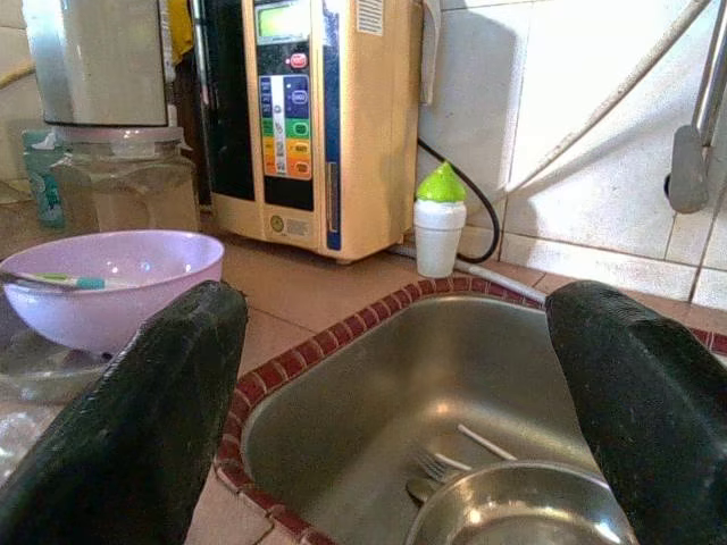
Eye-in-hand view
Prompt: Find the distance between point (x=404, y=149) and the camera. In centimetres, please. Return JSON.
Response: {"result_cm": 50.9}

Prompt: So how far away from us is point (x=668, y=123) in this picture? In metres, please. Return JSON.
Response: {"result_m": 0.417}

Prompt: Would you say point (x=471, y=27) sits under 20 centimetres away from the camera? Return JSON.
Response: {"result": false}

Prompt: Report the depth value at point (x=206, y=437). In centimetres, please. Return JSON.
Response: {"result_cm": 7.5}

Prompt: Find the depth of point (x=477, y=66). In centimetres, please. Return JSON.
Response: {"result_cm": 50.4}

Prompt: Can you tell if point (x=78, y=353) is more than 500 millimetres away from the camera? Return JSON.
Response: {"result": false}

